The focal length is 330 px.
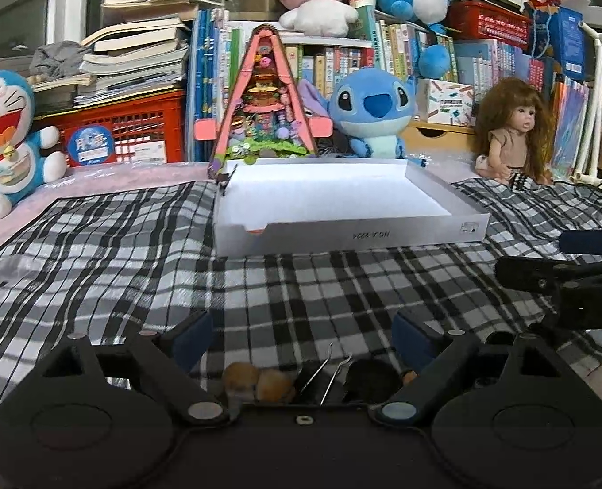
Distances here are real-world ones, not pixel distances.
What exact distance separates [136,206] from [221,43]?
0.334m

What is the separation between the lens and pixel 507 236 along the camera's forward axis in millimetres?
350

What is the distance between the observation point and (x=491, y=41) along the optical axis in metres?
0.570

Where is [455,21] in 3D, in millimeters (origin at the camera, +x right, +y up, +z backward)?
(383, 550, -617)

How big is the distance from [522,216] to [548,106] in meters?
0.507

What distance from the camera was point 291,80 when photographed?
17.73 inches

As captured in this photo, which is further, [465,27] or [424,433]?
[465,27]

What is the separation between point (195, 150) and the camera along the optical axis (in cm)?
56.8

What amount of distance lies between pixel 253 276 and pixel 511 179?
0.556 meters

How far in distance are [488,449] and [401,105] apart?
53.5cm

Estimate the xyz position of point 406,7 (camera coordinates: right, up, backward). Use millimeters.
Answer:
(217, 490, -530)

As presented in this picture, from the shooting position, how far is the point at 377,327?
23.0 centimetres

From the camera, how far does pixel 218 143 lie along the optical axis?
48.5 cm

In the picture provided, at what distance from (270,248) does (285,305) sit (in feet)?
0.230

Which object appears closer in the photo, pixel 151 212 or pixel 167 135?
pixel 151 212

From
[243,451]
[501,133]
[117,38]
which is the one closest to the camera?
[243,451]

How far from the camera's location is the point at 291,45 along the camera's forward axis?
1.788ft

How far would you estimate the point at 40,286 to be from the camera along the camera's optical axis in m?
0.241

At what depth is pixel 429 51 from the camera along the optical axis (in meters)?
0.572

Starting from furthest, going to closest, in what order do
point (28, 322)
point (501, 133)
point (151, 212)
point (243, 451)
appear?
1. point (501, 133)
2. point (151, 212)
3. point (28, 322)
4. point (243, 451)

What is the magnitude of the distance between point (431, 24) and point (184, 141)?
24.13 inches

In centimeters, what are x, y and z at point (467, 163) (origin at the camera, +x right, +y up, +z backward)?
(36.1, 17.4, -63.9)

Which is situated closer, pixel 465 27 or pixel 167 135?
pixel 167 135
